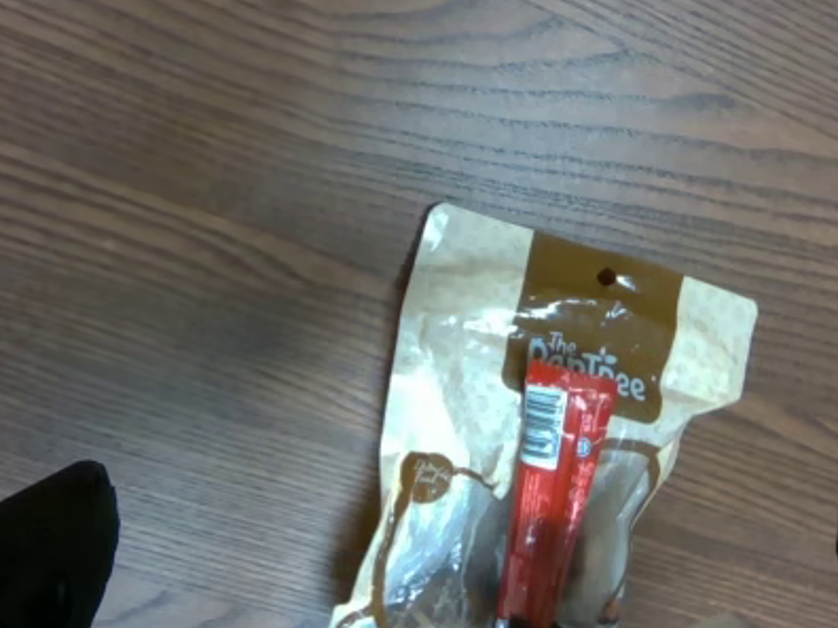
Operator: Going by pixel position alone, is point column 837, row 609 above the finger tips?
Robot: No.
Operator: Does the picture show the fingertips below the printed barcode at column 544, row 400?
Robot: Yes.
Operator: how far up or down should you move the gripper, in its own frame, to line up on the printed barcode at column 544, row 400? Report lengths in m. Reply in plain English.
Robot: Shift 0.094 metres down.
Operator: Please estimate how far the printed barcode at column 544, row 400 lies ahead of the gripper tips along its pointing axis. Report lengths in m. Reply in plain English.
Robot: 0.143 metres along the approach axis.
